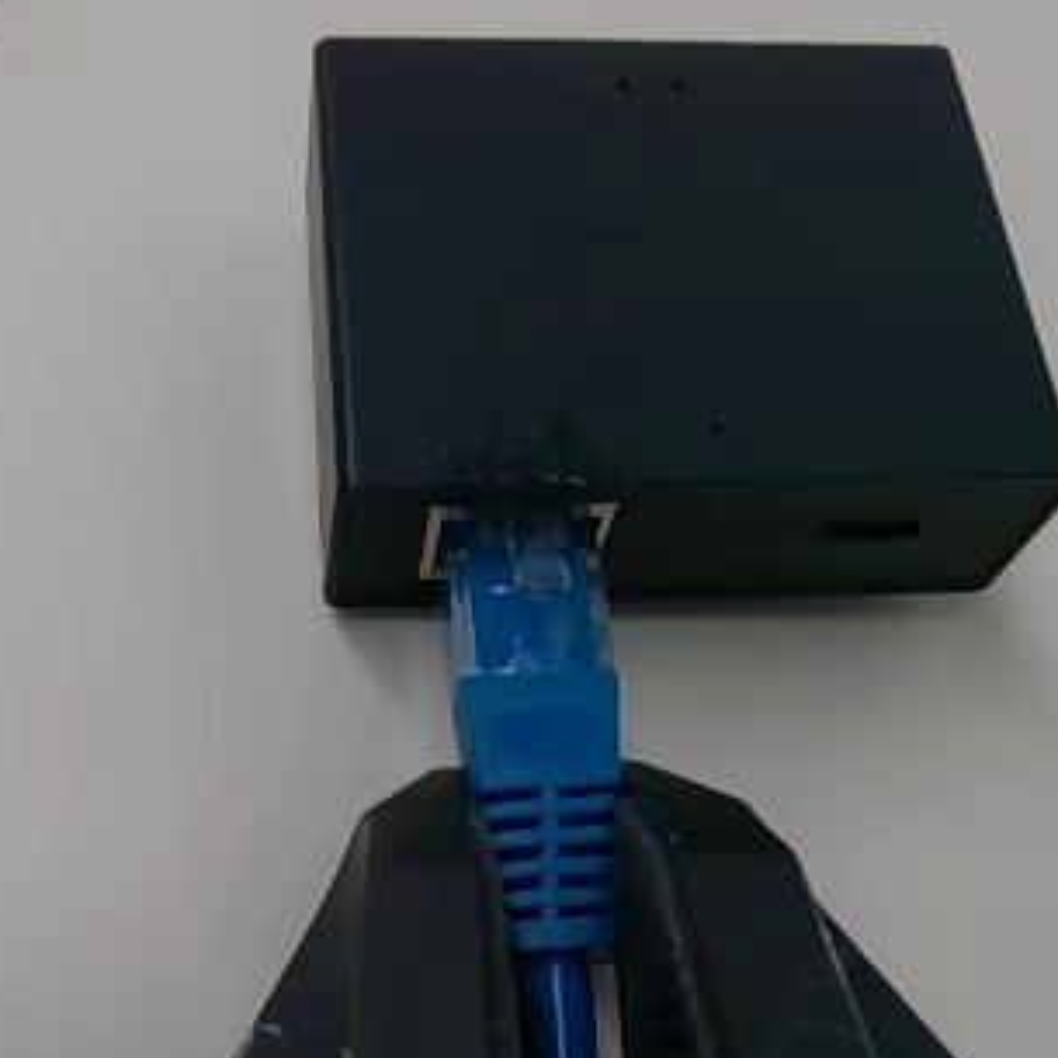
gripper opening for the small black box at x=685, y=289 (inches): 2
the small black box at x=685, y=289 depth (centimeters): 10
